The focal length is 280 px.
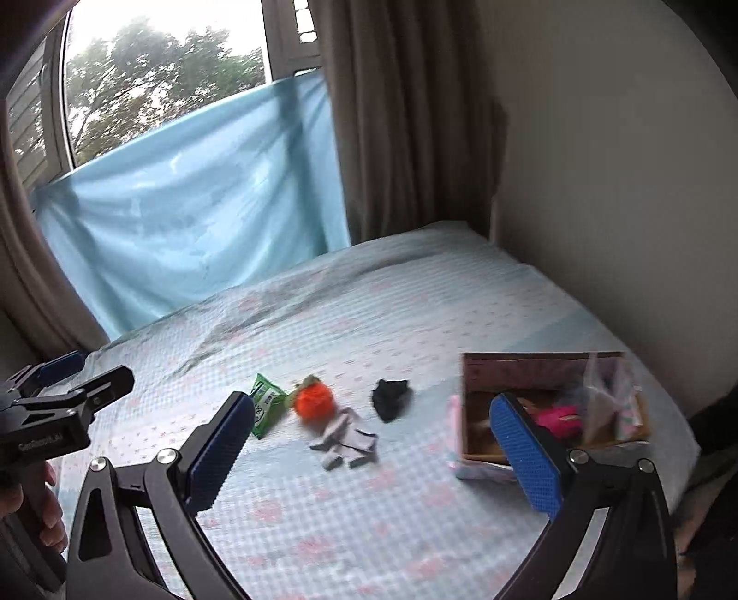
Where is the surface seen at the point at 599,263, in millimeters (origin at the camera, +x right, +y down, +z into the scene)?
(655, -152, 597)

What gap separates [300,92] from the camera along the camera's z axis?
715mm

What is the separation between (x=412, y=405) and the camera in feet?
1.57

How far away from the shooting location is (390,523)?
328 millimetres

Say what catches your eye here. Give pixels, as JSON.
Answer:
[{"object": "clear plastic bag", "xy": [608, 397]}, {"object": "box", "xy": [465, 416]}]

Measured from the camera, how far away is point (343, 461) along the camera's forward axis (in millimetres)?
416

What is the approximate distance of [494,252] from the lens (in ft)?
2.62

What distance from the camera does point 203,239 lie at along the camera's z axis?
88.6 centimetres

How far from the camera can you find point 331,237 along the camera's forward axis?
42.59 inches

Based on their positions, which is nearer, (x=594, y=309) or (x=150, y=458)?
(x=150, y=458)

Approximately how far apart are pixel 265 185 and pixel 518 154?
875 mm

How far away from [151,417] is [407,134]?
1079mm

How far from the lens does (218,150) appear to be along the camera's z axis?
73.1 centimetres

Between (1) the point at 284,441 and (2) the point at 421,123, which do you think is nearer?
(1) the point at 284,441

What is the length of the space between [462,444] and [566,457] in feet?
0.94

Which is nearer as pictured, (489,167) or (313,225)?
(489,167)

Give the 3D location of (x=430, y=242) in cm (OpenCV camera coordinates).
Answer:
(18.5, -22.4, 81.9)

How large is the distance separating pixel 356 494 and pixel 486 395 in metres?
0.27
